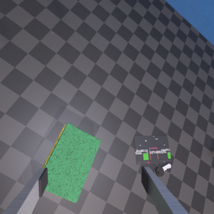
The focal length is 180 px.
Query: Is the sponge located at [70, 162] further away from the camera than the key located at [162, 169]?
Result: no
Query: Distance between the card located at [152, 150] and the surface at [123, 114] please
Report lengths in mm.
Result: 92
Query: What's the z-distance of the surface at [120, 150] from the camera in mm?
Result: 330
